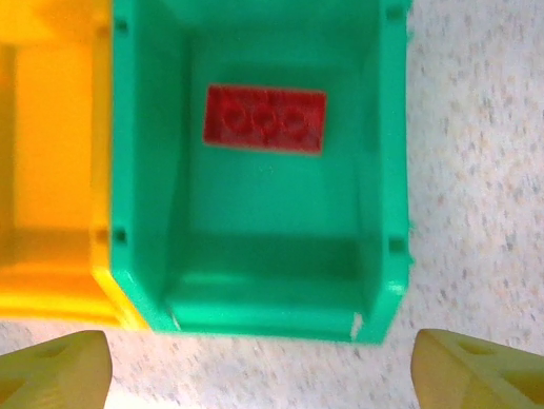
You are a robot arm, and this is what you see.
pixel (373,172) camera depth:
173 mm
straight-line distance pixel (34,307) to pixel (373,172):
193 mm
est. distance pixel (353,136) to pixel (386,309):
100 mm
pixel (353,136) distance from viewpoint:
233 mm
